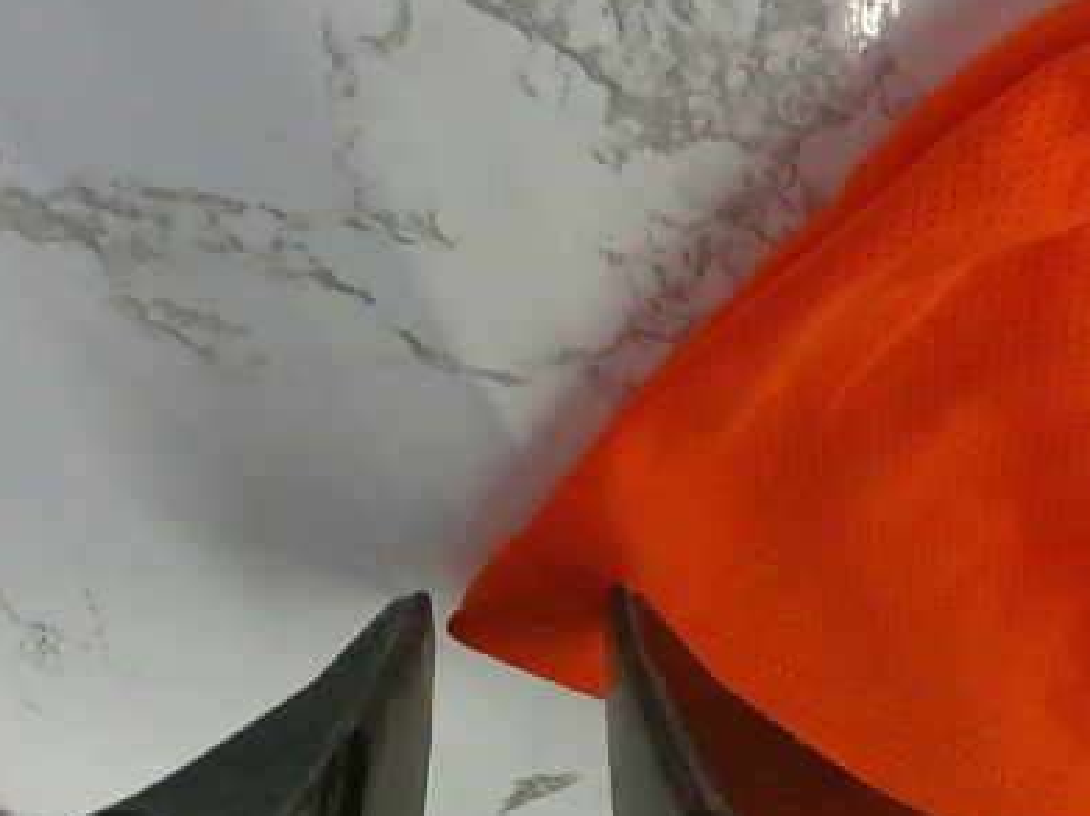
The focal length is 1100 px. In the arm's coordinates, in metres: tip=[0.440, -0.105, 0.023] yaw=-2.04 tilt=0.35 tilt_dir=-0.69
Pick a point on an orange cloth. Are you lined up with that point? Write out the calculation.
Orange cloth: pixel (1016, 491)
Where the gripper would land: (512, 601)
Error right in the image ~ 0.069 m
Error up in the image ~ 0.015 m
Image right, in the arm's axes = (cos(yaw), sin(yaw)) = (cos(-2.04), sin(-2.04)) = (-0.452, -0.892)
Image up, in the arm's axes = (-sin(yaw), cos(yaw)) = (0.892, -0.452)
Move = error right * image right + error up * image up = 0.069 * (-0.452, -0.892) + 0.015 * (0.892, -0.452) = (-0.018, -0.068) m
Goal = tip + move = (0.440, -0.105) + (-0.018, -0.068) = (0.422, -0.173) m
Distance to move = sqrt((-0.018)**2 + (-0.068)**2) = 0.070 m
Lined up (within 0.02 m)? 0.070 >= 0.02, so no
